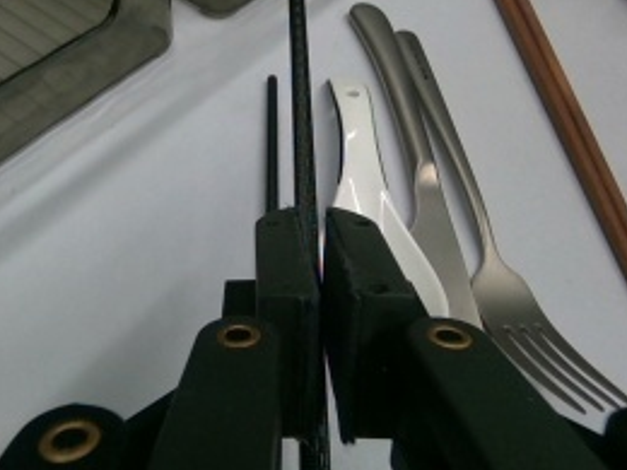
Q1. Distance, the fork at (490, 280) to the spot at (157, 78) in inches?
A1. The straight-line distance between the fork at (490, 280) and the spot at (157, 78) is 6.1 inches.

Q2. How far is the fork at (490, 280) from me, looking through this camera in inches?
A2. In this image, the depth of the fork at (490, 280) is roughly 7.5 inches.

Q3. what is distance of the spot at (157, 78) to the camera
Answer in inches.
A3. Relative to the camera, the spot at (157, 78) sits at a depth of 8.5 inches.

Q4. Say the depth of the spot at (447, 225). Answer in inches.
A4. The depth of the spot at (447, 225) is 7.8 inches.

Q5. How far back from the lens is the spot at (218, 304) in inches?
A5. Looking through the camera, the spot at (218, 304) is about 6.6 inches away.

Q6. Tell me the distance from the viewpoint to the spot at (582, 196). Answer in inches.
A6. The distance from the camera to the spot at (582, 196) comes out to 8.9 inches.

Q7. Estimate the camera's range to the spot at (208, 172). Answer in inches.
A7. The estimated depth of the spot at (208, 172) from the camera is 7.7 inches.

